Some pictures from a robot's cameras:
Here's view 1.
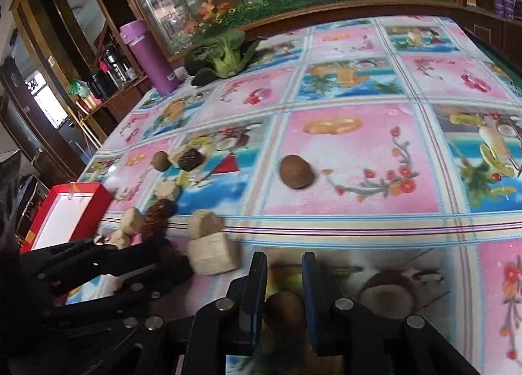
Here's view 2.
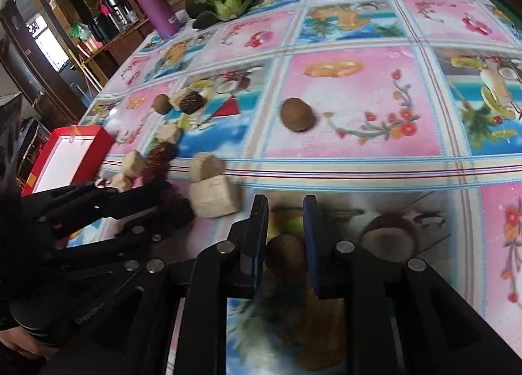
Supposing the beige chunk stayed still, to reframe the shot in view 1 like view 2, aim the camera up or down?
down

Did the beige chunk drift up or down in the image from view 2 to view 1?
down

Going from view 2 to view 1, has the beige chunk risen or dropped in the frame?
dropped

